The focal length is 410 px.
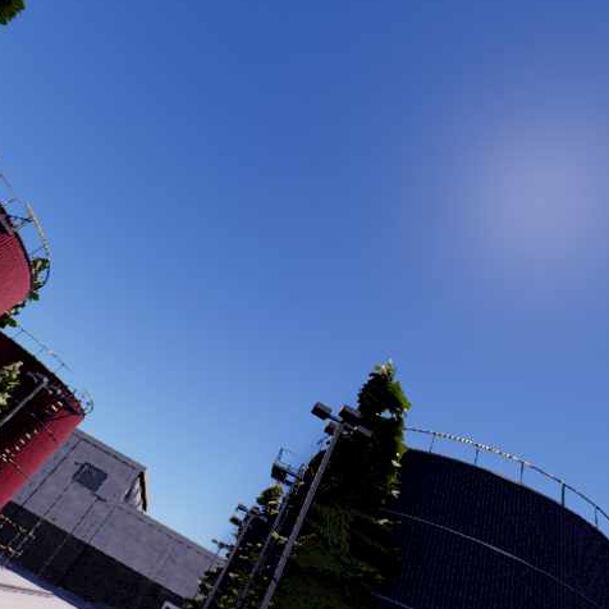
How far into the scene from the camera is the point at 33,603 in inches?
1228

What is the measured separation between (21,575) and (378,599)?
53086mm

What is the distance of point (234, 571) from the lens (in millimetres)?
37047

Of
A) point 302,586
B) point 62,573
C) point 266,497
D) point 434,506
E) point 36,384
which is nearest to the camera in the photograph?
point 302,586

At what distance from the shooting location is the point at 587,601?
15.8m

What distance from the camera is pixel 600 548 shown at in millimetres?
17400

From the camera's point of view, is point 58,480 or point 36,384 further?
point 58,480

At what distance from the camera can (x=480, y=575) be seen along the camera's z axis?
15688 mm

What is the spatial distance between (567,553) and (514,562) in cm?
271

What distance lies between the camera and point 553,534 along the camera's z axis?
55.2ft

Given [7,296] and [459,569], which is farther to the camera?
[7,296]

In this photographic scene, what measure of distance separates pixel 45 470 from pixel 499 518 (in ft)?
209

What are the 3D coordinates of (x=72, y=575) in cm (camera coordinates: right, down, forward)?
(-3037, 3594, 5931)

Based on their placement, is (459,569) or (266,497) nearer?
(459,569)

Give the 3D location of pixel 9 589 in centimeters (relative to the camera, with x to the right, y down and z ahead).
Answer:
(-1972, 1926, 3065)

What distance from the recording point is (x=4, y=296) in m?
23.5

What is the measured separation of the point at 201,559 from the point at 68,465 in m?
23.2

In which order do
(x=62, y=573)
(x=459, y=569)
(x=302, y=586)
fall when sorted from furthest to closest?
(x=62, y=573), (x=459, y=569), (x=302, y=586)

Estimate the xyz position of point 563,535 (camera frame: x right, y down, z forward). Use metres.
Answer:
(11.20, 9.87, 16.95)

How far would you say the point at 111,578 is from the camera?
6000 cm

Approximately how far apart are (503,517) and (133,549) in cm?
5739

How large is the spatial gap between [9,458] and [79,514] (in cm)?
3131

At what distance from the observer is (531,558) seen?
52.9 feet
